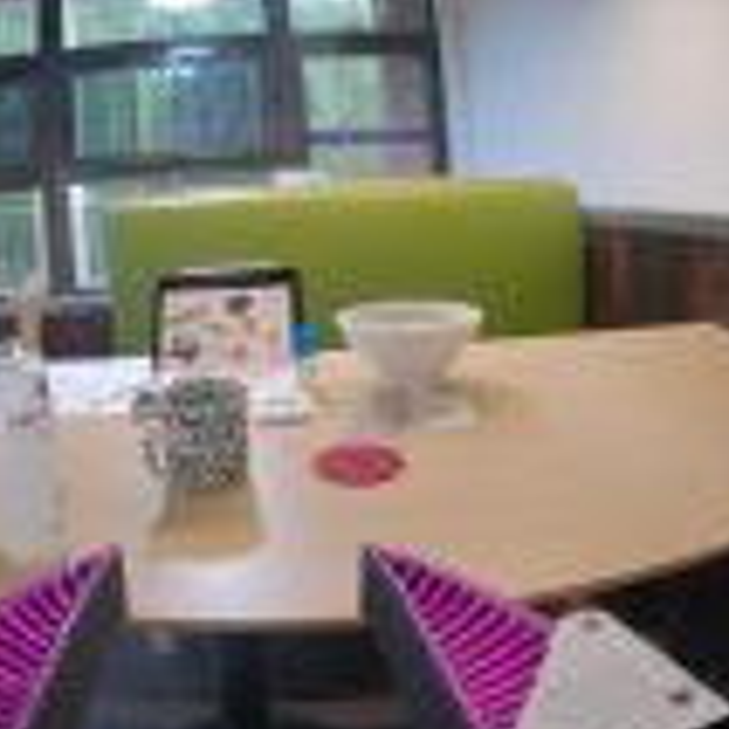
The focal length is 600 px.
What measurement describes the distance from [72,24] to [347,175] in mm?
1861

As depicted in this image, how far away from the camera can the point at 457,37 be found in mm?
3101

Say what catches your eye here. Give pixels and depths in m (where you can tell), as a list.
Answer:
- wooden table (615, 457): 0.579 m
- windows (65, 72)
- green bench (361, 251): 1.560 m
- white bowl (409, 354): 0.769 m
- red coaster (361, 457): 0.606 m
- clear bottle (10, 457)

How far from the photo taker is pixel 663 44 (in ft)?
4.606

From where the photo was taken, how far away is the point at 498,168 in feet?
9.555

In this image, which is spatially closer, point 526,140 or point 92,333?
point 526,140

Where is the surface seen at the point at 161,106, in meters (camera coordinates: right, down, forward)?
(-1.105, -1.456, 3.025)

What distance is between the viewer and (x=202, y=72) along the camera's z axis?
3.036 metres

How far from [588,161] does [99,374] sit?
184.8 centimetres

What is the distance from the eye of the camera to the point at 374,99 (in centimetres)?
332.7

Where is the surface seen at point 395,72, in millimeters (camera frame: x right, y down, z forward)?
(243, -1732, 3310)

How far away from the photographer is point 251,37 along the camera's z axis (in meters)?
3.042

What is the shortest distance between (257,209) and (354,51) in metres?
2.235

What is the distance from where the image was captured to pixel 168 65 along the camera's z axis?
296.3cm

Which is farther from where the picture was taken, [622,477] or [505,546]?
[622,477]

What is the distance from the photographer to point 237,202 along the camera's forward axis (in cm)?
149.0

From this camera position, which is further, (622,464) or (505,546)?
(622,464)

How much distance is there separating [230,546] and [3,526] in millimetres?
176
